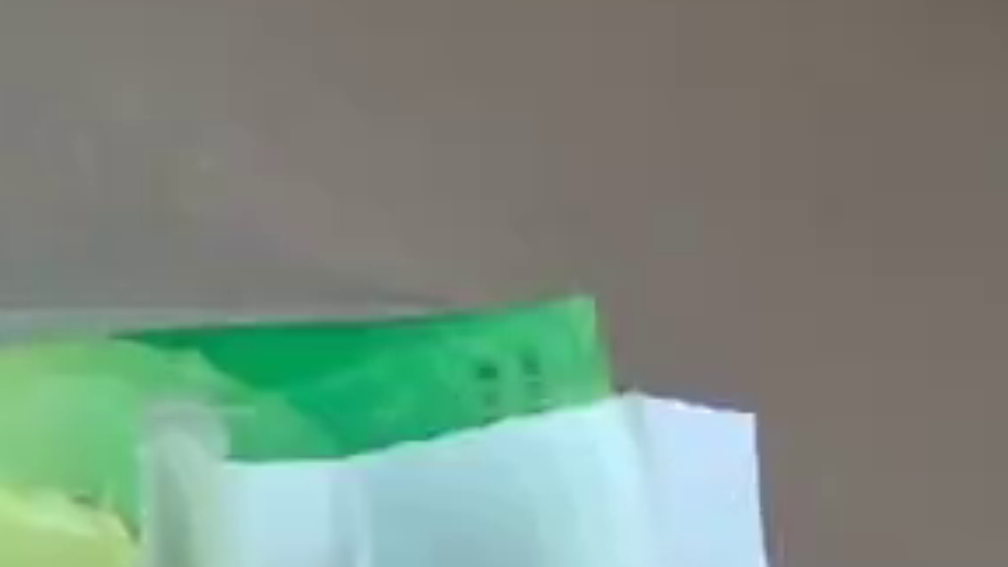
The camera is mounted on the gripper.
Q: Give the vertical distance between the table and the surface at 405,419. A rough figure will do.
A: 5 cm
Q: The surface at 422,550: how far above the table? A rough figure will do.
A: 5 cm
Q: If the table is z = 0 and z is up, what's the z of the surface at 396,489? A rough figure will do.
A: 5 cm
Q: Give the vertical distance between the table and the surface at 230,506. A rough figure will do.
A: 5 cm
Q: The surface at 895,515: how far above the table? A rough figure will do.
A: 0 cm
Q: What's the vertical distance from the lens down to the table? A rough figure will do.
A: 21 cm
